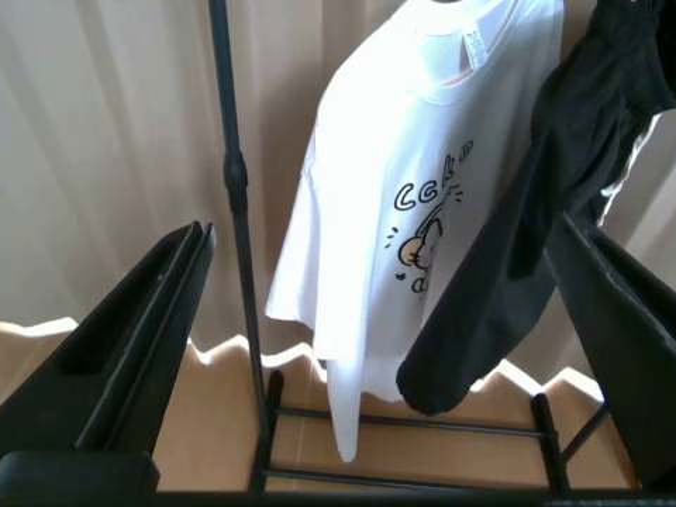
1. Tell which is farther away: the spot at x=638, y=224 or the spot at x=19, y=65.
The spot at x=638, y=224
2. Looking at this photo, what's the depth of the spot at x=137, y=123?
Approximately 26.6 in
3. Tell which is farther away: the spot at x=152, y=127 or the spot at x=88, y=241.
The spot at x=88, y=241
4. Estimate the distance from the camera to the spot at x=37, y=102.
Approximately 26.0 in
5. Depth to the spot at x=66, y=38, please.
Approximately 23.2 in
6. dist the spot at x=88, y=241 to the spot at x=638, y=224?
Approximately 37.9 in
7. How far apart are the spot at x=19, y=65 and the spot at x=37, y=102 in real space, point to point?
Approximately 2.1 in
